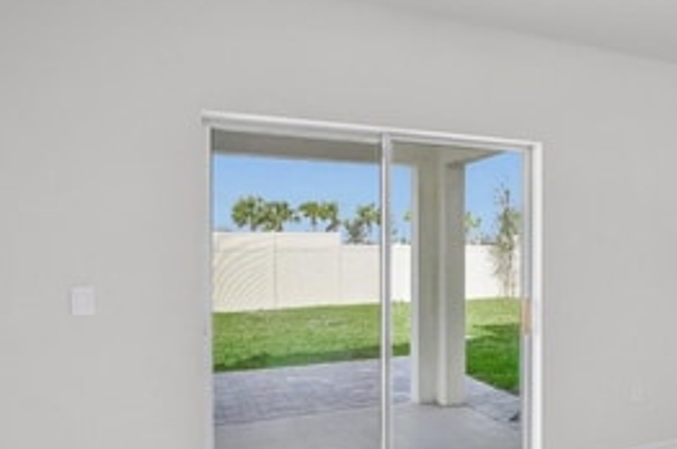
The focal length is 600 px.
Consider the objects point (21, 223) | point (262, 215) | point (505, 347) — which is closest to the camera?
point (21, 223)

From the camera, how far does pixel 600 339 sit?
3.51m

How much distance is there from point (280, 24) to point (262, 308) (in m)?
1.42

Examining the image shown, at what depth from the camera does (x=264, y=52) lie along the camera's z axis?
311 cm

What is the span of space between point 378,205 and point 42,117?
1520 millimetres

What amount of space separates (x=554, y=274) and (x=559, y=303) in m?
0.18

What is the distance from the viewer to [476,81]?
340 cm

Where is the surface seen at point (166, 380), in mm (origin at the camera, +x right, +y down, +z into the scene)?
(-719, 725, 2905)

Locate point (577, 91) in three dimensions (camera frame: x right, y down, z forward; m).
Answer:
(1.50, -0.81, 3.58)

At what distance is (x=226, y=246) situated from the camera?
3.21 metres

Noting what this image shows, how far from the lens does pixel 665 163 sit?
3.73m

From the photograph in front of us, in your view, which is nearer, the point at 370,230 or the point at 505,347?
the point at 370,230

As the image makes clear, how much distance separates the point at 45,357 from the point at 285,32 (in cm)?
179

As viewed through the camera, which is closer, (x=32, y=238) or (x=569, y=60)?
(x=32, y=238)

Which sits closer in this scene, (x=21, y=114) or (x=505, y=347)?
(x=21, y=114)

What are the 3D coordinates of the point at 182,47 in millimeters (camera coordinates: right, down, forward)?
(-628, -761, 3020)

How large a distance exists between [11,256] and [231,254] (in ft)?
2.88

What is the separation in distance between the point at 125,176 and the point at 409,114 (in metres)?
1.38

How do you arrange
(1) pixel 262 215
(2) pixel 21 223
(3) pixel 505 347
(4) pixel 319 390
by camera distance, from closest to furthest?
(2) pixel 21 223 < (1) pixel 262 215 < (3) pixel 505 347 < (4) pixel 319 390

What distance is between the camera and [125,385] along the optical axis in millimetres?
2861

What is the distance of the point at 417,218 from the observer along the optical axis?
4.21 metres

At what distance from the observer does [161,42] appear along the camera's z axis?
3.00 meters

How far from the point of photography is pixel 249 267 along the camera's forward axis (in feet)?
10.8
